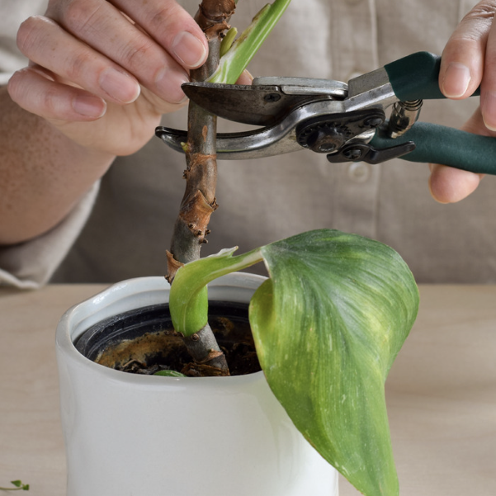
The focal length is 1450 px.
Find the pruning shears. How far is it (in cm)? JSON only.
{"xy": [366, 120], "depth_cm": 58.2}
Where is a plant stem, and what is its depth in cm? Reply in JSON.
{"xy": [202, 157], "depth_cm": 56.0}
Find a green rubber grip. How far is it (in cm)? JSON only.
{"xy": [429, 64], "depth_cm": 57.3}
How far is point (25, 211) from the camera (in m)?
0.893
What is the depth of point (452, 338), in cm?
78.3
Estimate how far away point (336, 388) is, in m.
0.497
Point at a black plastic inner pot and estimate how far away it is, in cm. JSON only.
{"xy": [163, 345], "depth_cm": 58.6}
